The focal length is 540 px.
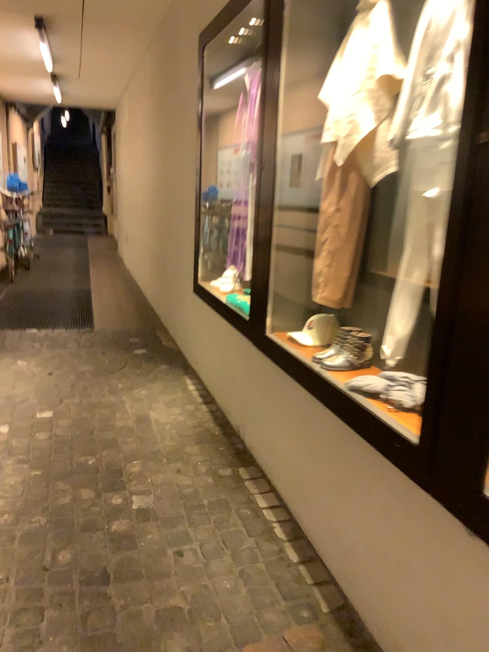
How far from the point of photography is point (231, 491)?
7.54 feet

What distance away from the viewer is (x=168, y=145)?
4.45m

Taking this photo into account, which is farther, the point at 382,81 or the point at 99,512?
the point at 99,512

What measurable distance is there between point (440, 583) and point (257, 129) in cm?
213

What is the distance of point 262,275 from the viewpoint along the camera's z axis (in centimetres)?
243

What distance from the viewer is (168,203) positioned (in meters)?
4.52

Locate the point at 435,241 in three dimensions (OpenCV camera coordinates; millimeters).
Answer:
(579, -232, 1639)

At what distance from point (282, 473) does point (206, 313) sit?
1407 millimetres

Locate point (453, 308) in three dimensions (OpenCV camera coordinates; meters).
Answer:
(0.46, -0.02, 1.19)

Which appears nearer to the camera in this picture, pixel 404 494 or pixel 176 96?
pixel 404 494

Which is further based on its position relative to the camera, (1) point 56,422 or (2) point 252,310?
(1) point 56,422

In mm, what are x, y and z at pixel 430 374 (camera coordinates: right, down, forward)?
(440, 131, 1280)

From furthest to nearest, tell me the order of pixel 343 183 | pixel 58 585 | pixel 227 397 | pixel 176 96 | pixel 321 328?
pixel 176 96, pixel 227 397, pixel 321 328, pixel 343 183, pixel 58 585

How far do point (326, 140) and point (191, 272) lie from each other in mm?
2005

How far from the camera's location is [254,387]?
2566 millimetres

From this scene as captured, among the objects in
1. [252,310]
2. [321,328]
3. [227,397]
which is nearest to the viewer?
[321,328]

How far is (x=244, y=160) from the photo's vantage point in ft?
10.4

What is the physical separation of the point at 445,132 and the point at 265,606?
1499mm

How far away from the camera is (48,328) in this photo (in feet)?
15.0

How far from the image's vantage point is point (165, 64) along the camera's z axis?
4.57 meters

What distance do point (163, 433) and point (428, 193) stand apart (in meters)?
1.80

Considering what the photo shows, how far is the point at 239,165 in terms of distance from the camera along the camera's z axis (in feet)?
10.7

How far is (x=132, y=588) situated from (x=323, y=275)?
4.25ft
